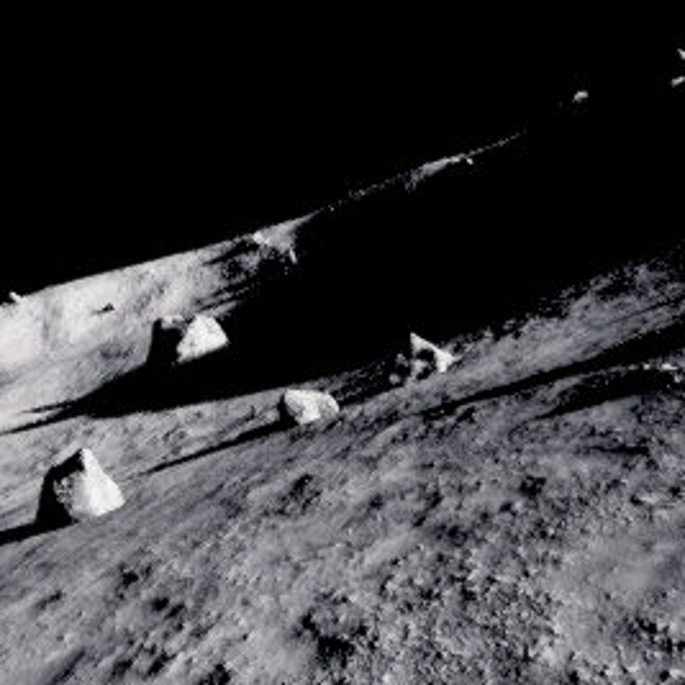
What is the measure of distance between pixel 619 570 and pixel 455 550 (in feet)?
5.55

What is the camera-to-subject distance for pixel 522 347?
19666 millimetres

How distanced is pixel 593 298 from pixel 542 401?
12.4m

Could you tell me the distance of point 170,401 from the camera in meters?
37.7

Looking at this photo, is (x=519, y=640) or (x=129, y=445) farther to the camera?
(x=129, y=445)

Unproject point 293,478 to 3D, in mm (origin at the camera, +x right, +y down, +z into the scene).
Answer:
(-827, 2113, 12469)

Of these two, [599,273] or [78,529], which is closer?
[78,529]

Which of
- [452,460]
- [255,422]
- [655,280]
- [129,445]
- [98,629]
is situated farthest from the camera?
[129,445]

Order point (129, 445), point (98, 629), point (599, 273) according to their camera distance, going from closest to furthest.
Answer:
point (98, 629)
point (599, 273)
point (129, 445)

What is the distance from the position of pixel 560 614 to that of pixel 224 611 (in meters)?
3.24

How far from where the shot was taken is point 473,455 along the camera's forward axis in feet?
35.8

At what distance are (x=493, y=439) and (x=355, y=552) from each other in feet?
11.2

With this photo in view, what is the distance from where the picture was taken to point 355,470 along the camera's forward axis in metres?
11.9

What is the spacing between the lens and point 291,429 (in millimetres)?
19037

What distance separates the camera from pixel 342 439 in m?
14.6

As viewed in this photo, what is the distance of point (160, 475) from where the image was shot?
18268 millimetres

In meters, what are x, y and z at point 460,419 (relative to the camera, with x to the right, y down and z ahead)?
(1.69, 1.25, 13.17)

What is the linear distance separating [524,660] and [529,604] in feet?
2.51

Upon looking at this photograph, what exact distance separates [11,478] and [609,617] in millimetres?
27899

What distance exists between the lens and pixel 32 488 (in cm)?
2514

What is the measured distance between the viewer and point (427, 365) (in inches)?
827

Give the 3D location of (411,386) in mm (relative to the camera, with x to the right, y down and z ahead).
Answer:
(1448, 1110, 19901)
